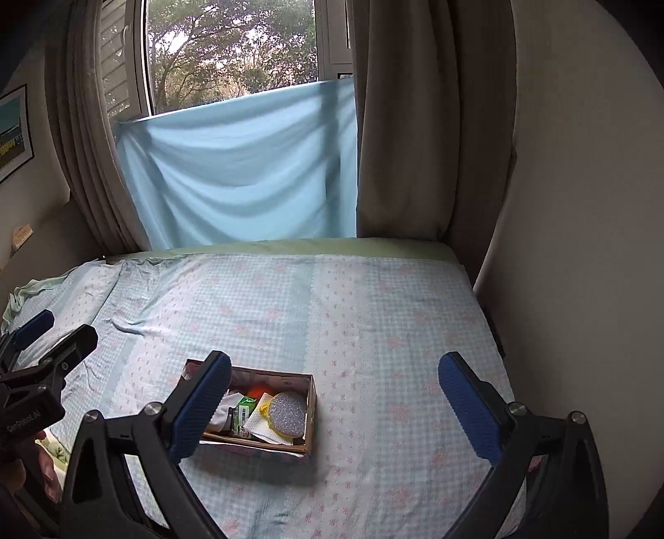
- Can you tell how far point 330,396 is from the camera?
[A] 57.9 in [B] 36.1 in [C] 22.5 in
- C
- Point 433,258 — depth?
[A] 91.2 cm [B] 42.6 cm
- A
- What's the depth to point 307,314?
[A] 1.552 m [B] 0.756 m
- B
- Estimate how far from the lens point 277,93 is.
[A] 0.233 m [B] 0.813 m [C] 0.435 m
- B
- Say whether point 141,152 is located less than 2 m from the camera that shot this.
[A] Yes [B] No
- A
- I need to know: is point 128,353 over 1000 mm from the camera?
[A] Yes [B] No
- B
